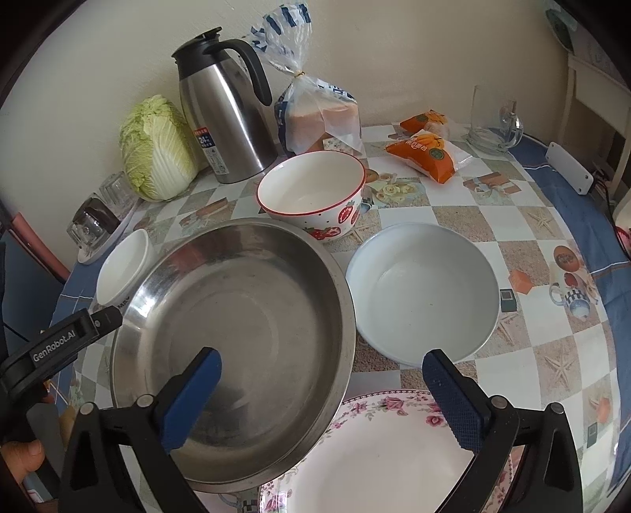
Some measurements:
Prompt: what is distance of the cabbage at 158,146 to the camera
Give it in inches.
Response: 11.7 in

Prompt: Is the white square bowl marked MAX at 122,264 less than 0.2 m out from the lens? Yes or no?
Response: no

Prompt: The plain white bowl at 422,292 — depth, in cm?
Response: 18.9 cm

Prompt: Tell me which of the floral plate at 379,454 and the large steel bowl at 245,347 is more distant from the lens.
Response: the large steel bowl

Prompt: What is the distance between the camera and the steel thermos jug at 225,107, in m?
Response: 0.275 m

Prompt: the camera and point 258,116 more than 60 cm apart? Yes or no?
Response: no

